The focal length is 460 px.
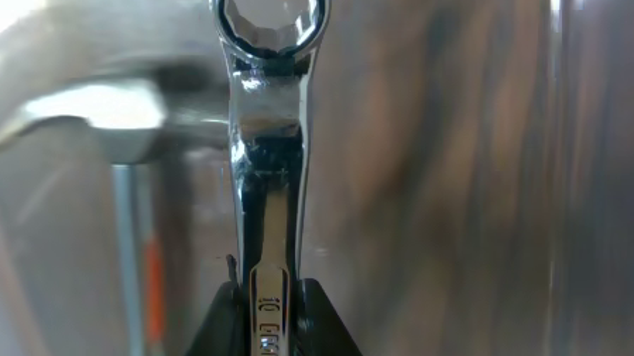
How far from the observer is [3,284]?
144 mm

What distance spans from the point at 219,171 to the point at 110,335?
74 millimetres

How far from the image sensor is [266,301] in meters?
0.084

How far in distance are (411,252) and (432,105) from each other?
0.138 ft

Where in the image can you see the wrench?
[271, 137]

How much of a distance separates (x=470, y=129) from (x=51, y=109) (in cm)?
11.2

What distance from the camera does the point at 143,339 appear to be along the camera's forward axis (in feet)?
0.487

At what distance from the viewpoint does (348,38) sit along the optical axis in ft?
0.362

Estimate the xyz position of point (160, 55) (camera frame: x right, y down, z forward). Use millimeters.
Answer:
(-40, -31, 112)

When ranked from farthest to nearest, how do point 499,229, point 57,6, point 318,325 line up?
point 499,229 > point 57,6 > point 318,325

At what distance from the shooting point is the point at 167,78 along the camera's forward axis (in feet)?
0.373

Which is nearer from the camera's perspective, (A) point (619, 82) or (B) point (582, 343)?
(A) point (619, 82)

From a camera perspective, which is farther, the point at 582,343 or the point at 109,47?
the point at 582,343

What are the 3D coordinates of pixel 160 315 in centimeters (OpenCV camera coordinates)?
(-5.0, 4.4, 14.4)

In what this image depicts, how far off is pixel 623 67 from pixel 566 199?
0.113 ft

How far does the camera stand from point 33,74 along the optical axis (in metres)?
0.116

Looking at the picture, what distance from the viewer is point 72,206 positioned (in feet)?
0.426

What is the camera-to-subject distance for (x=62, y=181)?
0.414 ft
